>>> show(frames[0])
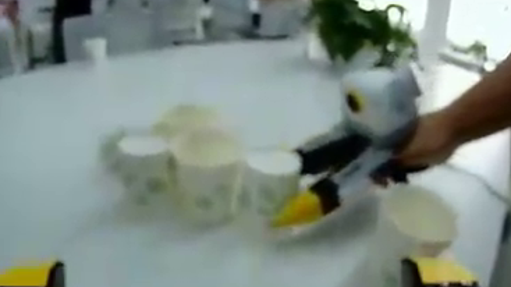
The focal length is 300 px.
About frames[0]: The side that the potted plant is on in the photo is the right.
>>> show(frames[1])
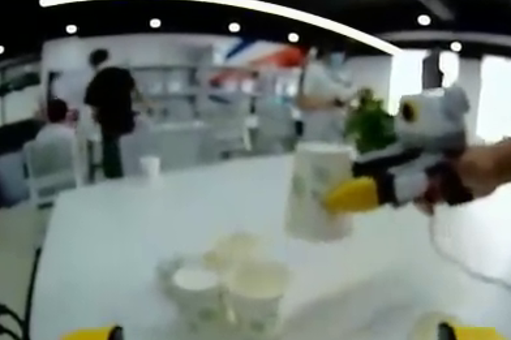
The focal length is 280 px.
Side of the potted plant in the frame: right.
